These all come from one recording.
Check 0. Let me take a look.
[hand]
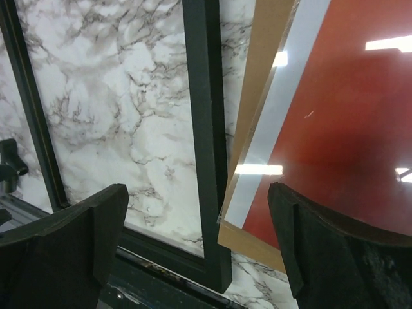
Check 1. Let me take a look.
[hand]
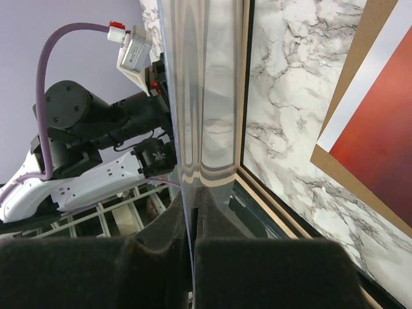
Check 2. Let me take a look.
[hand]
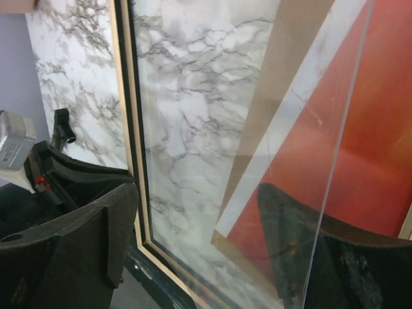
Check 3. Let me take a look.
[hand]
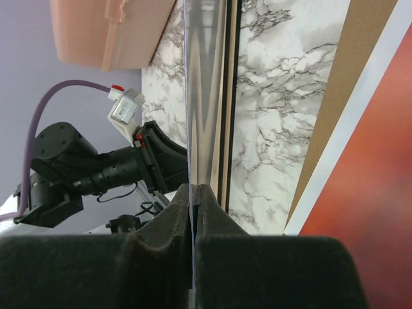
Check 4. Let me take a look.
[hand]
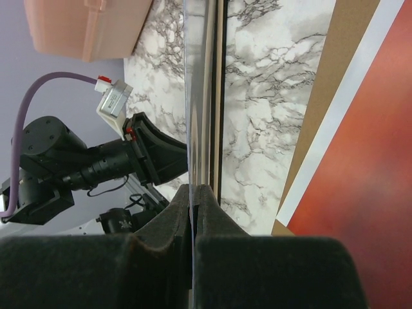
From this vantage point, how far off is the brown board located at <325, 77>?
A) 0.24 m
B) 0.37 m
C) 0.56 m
A
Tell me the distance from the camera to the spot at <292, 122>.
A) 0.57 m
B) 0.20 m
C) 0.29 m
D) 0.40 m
C
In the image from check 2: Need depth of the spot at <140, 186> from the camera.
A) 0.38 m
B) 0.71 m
A
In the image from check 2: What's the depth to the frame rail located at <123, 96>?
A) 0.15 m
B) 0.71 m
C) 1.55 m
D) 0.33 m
D
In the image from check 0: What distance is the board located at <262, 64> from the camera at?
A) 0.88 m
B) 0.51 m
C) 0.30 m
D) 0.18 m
D
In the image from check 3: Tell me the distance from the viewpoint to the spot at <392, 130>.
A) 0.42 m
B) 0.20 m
B
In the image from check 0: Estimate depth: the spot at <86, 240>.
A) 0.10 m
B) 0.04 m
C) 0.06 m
A
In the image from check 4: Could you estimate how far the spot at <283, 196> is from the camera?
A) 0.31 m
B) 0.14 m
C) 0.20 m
A
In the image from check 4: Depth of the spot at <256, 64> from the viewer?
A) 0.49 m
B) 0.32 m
B
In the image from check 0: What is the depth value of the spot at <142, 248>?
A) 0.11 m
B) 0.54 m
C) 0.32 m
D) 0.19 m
C
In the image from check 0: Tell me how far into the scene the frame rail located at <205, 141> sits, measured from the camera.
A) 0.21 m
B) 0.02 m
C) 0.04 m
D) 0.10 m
A
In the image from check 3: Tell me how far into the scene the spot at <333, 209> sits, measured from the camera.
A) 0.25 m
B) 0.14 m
A
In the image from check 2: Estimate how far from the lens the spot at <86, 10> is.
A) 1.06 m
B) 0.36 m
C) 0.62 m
B
